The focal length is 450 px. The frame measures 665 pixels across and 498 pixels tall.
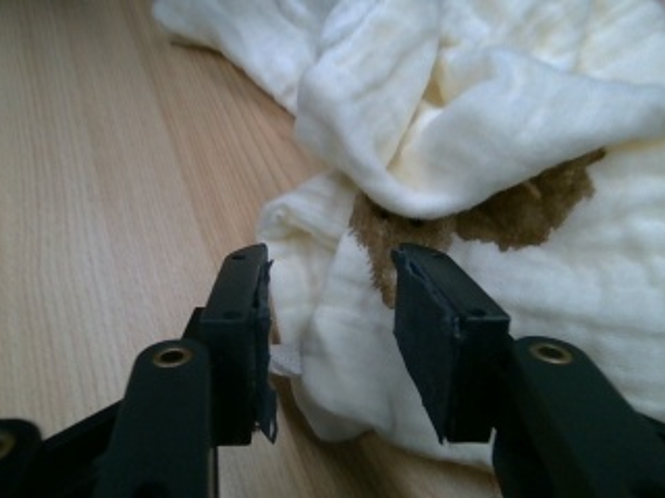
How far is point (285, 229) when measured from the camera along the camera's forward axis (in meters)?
0.115

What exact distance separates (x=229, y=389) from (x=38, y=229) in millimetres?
106

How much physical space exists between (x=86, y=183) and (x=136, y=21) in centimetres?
8.7

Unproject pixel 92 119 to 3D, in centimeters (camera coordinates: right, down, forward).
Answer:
(-8.8, -4.8, 15.8)

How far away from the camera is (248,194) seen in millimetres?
141

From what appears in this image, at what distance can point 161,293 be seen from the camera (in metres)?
0.124

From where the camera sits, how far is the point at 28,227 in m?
0.135

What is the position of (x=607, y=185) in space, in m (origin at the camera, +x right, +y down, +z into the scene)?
(0.065, -0.015, 0.112)

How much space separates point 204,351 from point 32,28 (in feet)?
0.657

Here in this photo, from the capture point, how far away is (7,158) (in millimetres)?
149

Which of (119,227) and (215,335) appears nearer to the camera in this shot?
(215,335)

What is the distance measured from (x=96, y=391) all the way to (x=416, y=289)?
0.282ft

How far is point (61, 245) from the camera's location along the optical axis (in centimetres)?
13.2

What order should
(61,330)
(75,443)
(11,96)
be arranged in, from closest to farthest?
(75,443) → (61,330) → (11,96)

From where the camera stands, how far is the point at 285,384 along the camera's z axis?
0.099 m

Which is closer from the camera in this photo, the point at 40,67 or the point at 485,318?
the point at 485,318

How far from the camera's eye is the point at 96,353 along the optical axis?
116mm
